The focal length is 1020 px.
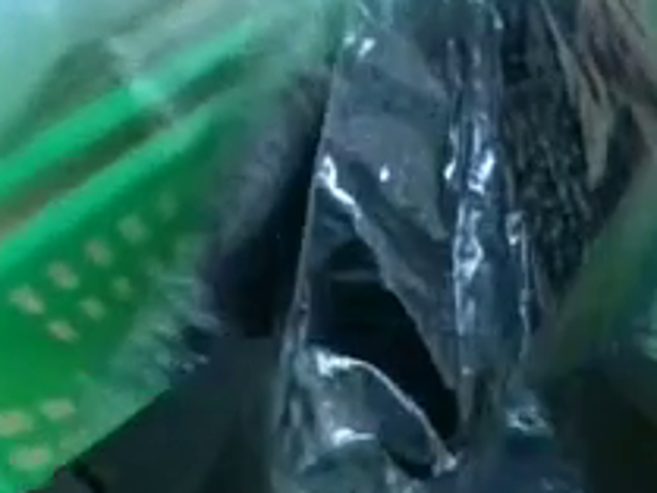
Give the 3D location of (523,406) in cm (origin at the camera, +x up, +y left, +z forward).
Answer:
(-2.3, -2.9, 15.1)

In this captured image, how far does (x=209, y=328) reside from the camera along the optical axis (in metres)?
0.146

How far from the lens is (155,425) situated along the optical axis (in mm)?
84

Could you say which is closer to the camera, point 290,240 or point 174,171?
point 290,240

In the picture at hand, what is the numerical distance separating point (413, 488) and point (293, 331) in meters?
0.029

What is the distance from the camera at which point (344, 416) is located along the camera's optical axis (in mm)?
145

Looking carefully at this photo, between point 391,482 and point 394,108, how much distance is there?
5.3cm

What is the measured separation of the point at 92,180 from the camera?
160 millimetres

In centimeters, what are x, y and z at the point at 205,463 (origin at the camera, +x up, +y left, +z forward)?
(-1.6, 0.9, 7.7)

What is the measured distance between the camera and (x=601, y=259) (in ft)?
0.507

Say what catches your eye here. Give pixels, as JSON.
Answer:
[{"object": "clear bag", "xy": [410, 434]}]

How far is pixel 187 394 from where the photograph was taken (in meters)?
0.091

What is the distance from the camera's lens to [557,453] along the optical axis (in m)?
0.153

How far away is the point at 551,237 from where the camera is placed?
0.498ft

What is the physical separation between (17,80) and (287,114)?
4.4 centimetres

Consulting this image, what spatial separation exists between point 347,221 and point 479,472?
0.041 m

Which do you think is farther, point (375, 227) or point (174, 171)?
point (174, 171)
